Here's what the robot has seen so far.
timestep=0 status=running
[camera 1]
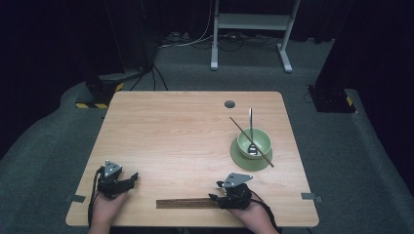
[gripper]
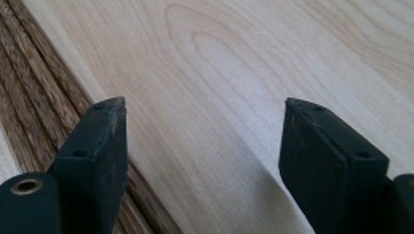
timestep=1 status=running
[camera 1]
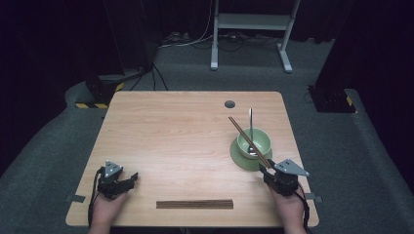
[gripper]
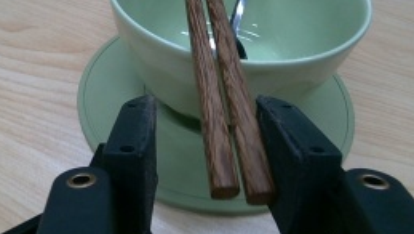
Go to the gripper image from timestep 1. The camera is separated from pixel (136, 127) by 82 mm.
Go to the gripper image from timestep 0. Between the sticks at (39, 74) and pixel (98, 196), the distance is 90 mm.
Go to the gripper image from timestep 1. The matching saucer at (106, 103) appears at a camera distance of 192 mm.
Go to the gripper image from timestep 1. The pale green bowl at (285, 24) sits 215 mm from the camera.
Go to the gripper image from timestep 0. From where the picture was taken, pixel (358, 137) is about 78 mm away.
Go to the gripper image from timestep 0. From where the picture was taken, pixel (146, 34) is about 150 mm away.
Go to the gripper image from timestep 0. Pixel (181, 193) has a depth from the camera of 113 mm.
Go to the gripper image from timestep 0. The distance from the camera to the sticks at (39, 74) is 137 mm.
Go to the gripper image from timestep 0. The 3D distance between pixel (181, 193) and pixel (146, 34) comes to 73 mm.
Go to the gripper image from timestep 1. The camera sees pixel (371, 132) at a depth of 204 mm.
